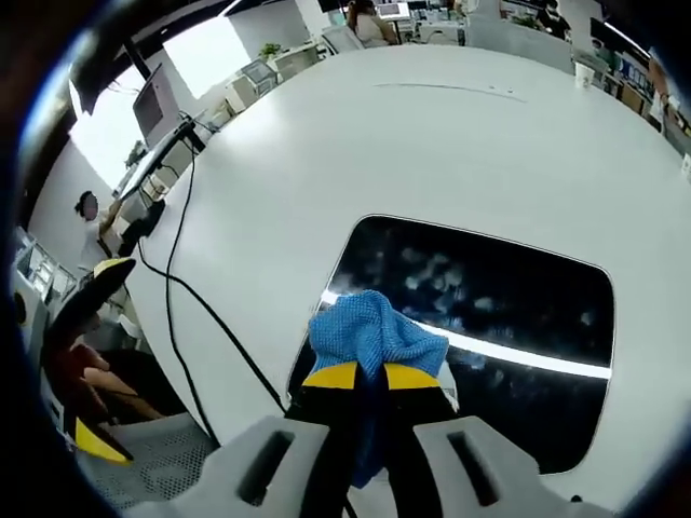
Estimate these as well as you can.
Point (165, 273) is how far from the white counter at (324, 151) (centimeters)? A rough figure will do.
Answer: 29
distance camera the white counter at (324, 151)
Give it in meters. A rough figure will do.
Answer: 0.26
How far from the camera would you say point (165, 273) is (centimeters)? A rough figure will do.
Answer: 25
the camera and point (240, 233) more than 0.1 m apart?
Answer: Yes
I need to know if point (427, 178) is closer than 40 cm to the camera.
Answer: Yes
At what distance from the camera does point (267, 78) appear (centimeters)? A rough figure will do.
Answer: 204
